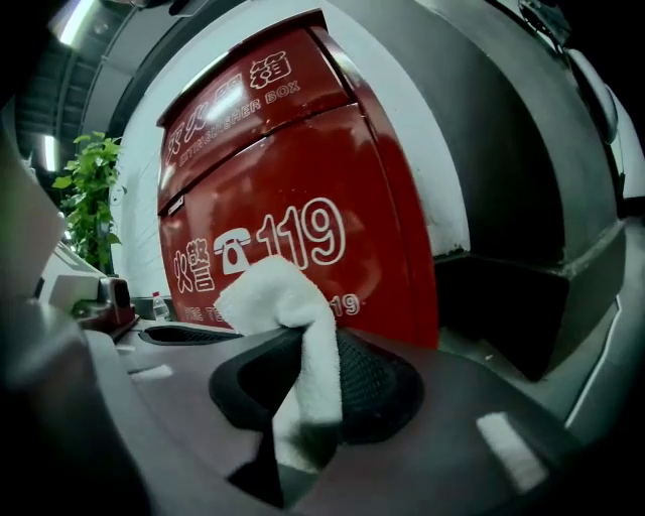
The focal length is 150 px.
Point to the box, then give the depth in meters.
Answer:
(293, 181), 0.112 meters

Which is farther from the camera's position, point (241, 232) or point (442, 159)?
point (442, 159)

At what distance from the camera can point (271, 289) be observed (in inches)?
4.20

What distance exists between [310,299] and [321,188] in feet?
0.263

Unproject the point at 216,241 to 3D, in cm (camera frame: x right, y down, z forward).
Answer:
(-10.7, -1.1, 13.7)

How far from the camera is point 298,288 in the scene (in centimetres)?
10.4

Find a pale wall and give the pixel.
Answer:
(403,110)

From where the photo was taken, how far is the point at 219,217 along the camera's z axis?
0.134 m

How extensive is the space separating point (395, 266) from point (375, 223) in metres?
0.034

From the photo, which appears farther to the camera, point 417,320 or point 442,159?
point 442,159

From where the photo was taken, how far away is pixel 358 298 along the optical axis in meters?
0.108

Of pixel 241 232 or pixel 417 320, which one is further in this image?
pixel 241 232

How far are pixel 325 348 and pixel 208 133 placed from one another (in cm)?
25.1

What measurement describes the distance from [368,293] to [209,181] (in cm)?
19.2

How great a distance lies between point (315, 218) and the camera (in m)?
0.110

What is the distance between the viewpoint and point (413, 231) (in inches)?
3.82

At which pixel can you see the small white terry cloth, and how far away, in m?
(286, 324), 0.101 m

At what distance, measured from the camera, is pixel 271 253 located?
12.1cm

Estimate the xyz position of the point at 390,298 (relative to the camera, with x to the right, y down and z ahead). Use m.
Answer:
(0.051, 0.034, 0.103)

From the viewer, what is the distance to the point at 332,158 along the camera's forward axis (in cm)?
10.4
